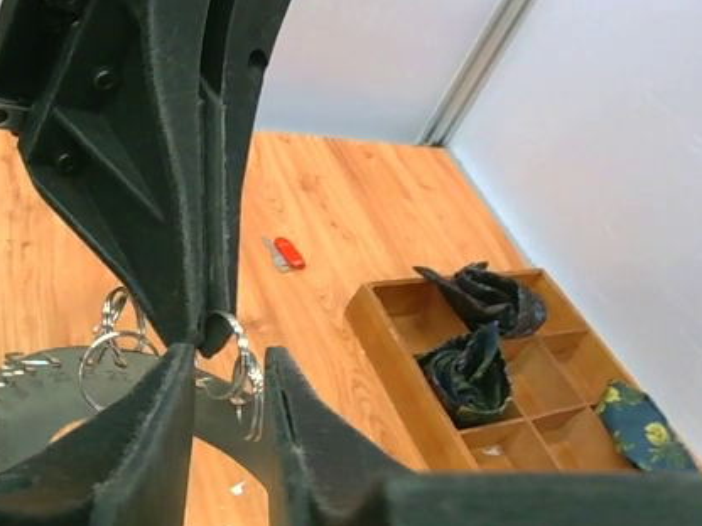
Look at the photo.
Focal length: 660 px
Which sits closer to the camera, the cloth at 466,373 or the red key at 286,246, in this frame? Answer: the cloth
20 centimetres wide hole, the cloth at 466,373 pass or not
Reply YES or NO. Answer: YES
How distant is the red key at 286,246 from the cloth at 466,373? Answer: approximately 238 millimetres
